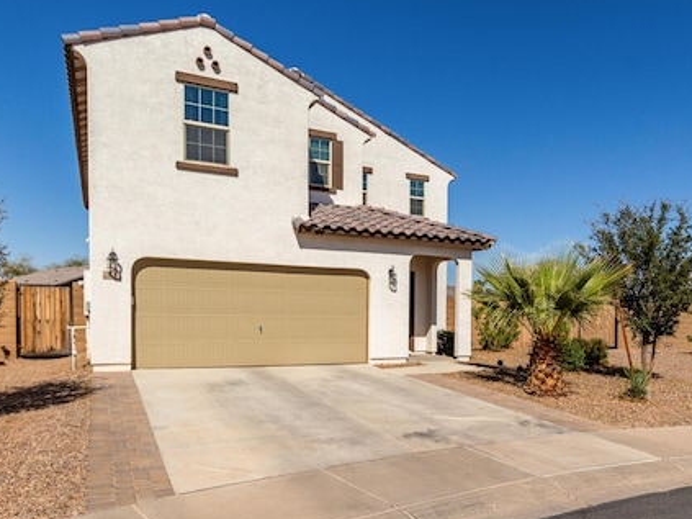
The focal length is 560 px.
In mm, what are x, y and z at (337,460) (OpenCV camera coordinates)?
(-89, 2295, 6320)

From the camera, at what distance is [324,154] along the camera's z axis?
54.9ft

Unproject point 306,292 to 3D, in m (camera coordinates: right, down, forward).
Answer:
(-0.97, 0.84, 14.23)

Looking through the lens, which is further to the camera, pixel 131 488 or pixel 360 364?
pixel 360 364

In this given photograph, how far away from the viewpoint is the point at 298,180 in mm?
14107

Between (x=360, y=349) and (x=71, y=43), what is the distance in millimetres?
9433

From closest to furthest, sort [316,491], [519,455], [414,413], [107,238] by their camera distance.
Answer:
[316,491]
[519,455]
[414,413]
[107,238]

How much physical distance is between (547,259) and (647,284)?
3.42 metres

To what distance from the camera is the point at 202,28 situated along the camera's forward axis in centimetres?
1336

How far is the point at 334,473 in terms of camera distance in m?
5.86

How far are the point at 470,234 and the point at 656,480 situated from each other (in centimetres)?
1008

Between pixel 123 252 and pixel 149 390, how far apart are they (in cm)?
352

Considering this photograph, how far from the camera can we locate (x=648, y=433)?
7934mm

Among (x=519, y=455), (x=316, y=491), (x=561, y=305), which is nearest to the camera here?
(x=316, y=491)

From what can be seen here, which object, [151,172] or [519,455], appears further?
[151,172]

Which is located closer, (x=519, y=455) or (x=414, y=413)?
(x=519, y=455)

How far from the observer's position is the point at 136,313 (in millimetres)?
12619

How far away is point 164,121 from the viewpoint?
1292 cm

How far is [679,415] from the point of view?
9349 millimetres

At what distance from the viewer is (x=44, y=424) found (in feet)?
25.0

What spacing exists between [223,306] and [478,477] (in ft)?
28.8

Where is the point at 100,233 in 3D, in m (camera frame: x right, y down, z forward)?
(-5.20, -0.54, 12.26)

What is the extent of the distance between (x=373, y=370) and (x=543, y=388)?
4.19 metres
